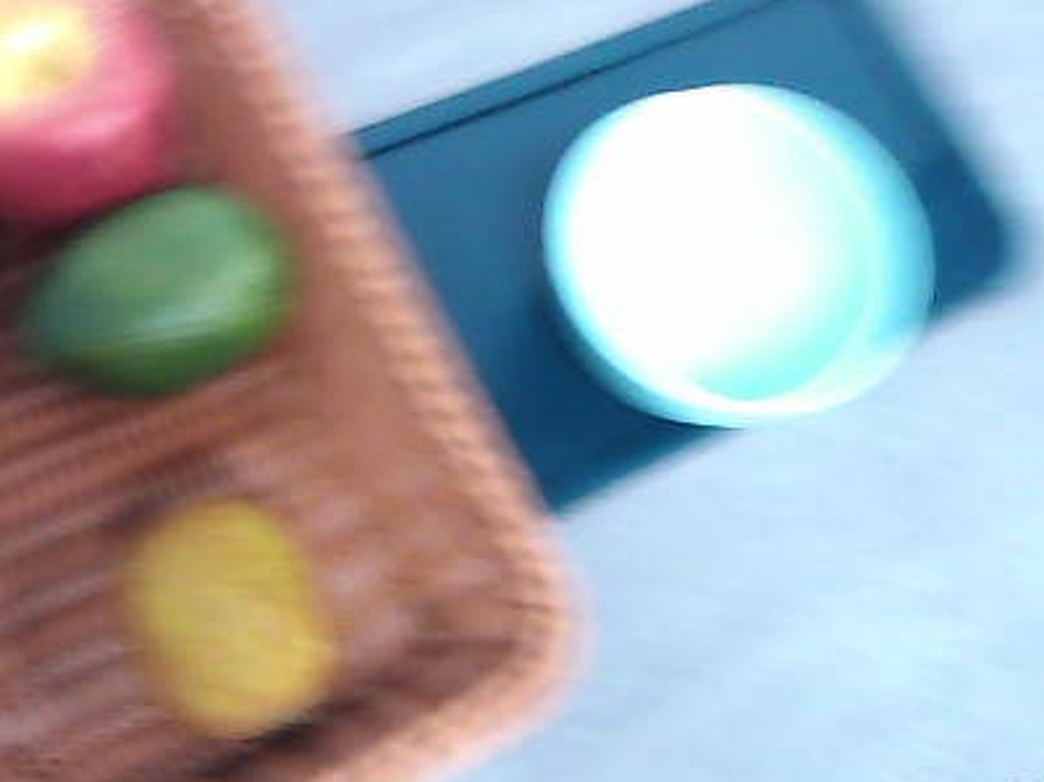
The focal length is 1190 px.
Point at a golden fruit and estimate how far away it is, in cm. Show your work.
Position in the image: (232, 612)
Edge pixels: (185, 510), (272, 730)
Apparent span = √((272 − 185)² + (730 − 510)²) = 237 px
True span ≈ 6.9 cm
Depth = focal length × true span ÷ apparent span = 1190 × 6.9 ÷ 237 = 34.6 cm
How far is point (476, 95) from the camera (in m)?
0.46
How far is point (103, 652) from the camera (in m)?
0.38
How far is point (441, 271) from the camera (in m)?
0.44
